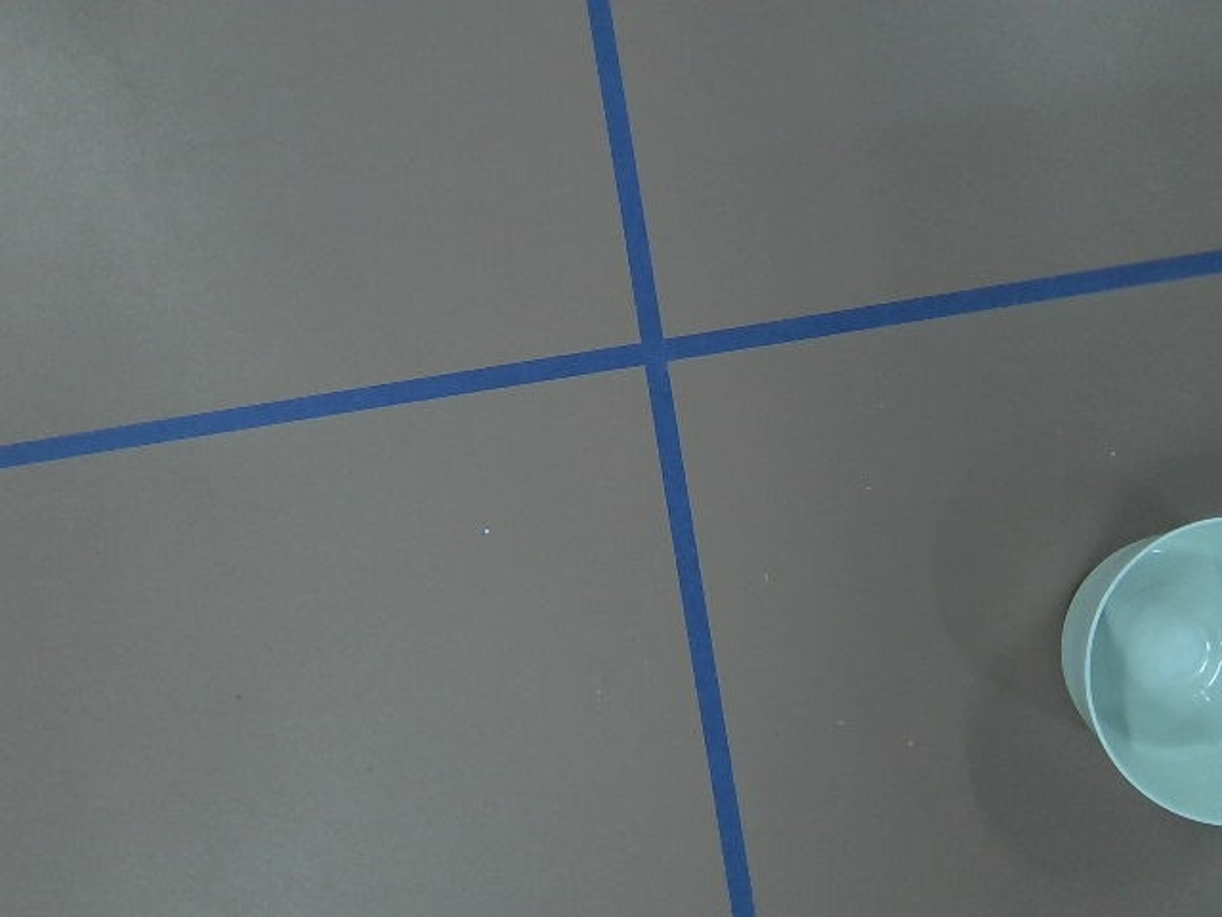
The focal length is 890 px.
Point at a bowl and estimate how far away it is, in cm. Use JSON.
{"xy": [1163, 669], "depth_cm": 38.9}
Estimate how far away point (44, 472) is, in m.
0.402
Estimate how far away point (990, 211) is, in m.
0.391
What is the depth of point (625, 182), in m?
0.395
